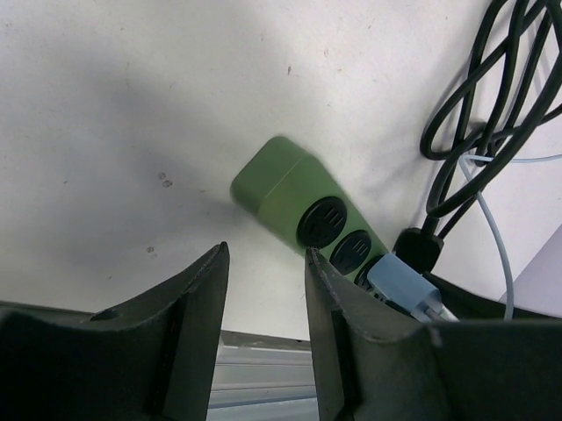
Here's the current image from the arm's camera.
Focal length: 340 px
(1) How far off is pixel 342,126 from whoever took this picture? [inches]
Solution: The camera is 8.4in from pixel 342,126.
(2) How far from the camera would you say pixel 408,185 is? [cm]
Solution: Estimated at 28.8cm.
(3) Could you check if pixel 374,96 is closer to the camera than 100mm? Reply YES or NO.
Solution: NO
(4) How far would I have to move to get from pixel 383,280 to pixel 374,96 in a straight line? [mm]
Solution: ~125mm
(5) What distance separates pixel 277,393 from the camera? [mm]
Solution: Looks like 339mm.
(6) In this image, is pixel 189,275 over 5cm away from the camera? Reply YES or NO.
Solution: YES
